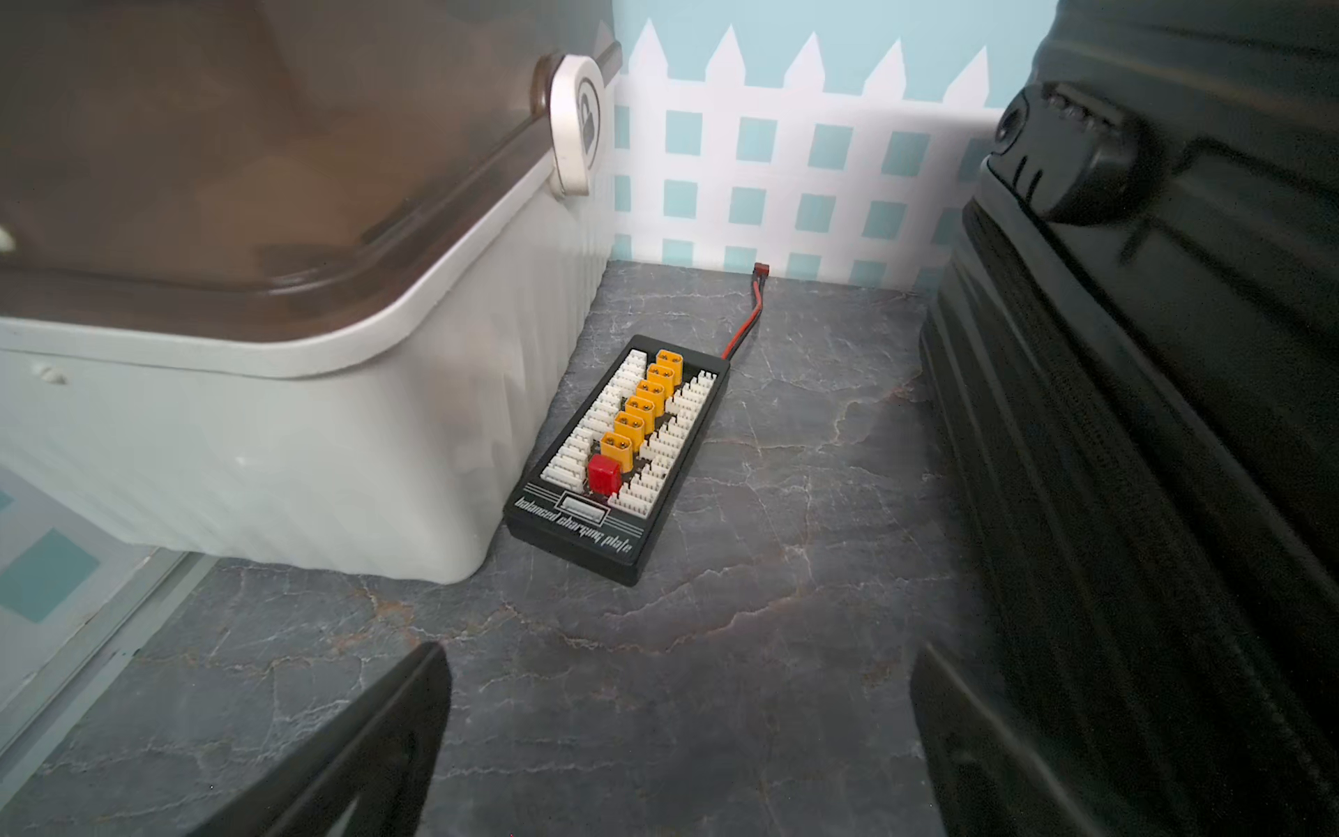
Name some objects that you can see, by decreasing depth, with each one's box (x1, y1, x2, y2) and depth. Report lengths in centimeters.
- black charging board: [504, 335, 730, 586], 20.4 cm
- white plastic storage box: [0, 110, 613, 582], 12.8 cm

